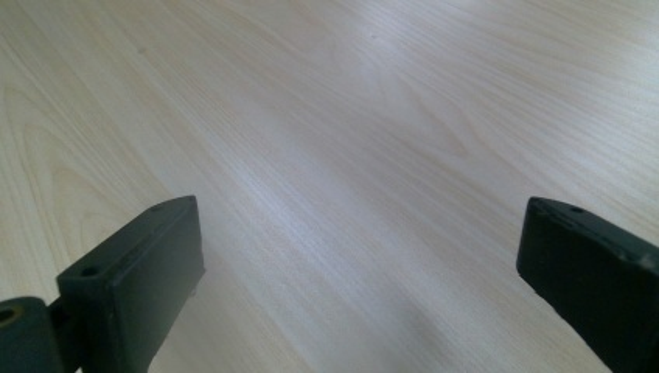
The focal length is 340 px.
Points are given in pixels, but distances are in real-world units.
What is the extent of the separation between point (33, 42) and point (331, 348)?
0.890 feet

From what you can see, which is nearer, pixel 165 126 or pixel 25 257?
pixel 25 257

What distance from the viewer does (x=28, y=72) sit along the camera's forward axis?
210mm

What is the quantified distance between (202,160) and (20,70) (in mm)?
143

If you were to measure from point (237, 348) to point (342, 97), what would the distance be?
145 mm

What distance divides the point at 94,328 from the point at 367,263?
0.110m

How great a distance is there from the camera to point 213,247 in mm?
153

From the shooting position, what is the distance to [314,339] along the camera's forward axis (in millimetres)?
135

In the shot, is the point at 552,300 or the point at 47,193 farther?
the point at 47,193

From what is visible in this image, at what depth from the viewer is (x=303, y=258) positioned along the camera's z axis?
5.98 inches

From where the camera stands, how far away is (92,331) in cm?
6.0

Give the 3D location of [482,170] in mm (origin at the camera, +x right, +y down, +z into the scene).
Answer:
(81, -8, 179)

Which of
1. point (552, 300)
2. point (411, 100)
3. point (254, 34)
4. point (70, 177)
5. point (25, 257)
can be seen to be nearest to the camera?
point (552, 300)

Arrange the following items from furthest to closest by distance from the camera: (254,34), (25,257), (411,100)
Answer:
(254,34), (411,100), (25,257)

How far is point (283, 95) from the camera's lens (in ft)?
0.670

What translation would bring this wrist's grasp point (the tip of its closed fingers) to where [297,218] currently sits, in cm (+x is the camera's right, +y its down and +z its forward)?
(-2.4, 0.9, 5.0)

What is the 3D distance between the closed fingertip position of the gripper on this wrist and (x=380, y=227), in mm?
52

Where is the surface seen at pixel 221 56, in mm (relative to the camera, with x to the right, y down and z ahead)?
(-71, -85, 221)

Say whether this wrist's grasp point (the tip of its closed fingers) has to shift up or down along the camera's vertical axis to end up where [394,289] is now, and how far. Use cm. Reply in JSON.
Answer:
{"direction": "down", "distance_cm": 3.8}

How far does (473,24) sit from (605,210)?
6.12 inches

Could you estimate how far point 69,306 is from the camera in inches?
2.32

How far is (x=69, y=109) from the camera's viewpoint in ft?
0.639

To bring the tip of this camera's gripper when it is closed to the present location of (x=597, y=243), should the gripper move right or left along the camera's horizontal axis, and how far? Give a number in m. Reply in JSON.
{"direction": "right", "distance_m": 0.046}

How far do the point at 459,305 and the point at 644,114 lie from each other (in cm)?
17.3

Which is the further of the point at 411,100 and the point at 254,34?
the point at 254,34

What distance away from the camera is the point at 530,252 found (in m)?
0.087

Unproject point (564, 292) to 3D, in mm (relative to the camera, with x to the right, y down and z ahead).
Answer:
(55, 25, 78)
